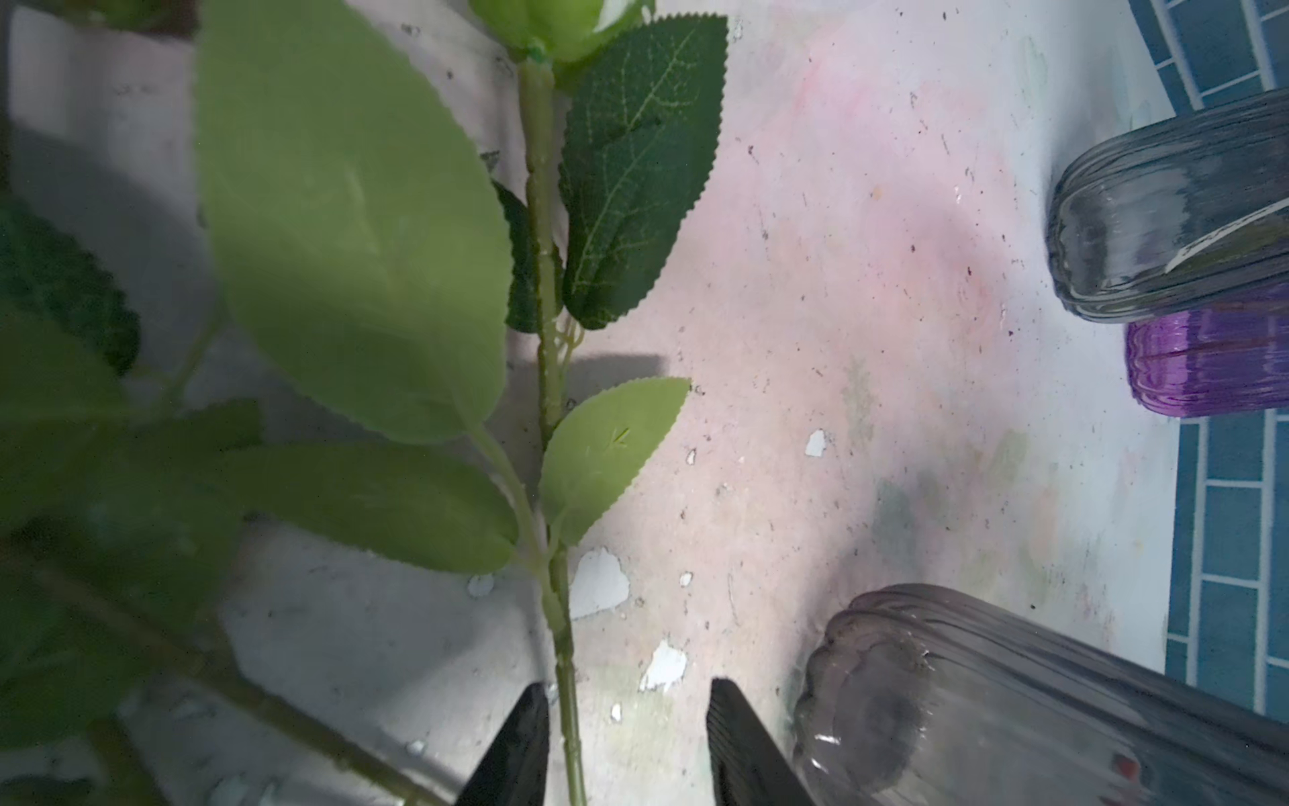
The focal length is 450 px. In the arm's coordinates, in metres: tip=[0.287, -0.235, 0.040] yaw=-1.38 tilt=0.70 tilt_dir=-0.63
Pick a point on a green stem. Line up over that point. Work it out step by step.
Green stem: pixel (105, 734)
Going straight down, the gripper lands at: (576, 658)
Offset right in the picture ≈ -0.084 m
Offset up in the picture ≈ 0.005 m (measured parallel to the ground, though from here the point appears below the landing spot)
Picture right, in the arm's axes = (cos(yaw), sin(yaw)) = (cos(-1.38), sin(-1.38)) = (0.190, -0.982)
Picture up, in the arm's axes = (-sin(yaw), cos(yaw)) = (0.982, 0.190)
Move = offset right * picture right + offset up * picture up = -0.084 * (0.190, -0.982) + 0.005 * (0.982, 0.190) = (-0.011, 0.083) m
New position = tip + move = (0.287, -0.235) + (-0.011, 0.083) = (0.276, -0.152) m
Length of the move = sqrt((-0.011)^2 + 0.083^2) = 0.084 m
Lined up already (within 0.02 m)? 0.084 >= 0.02, so no
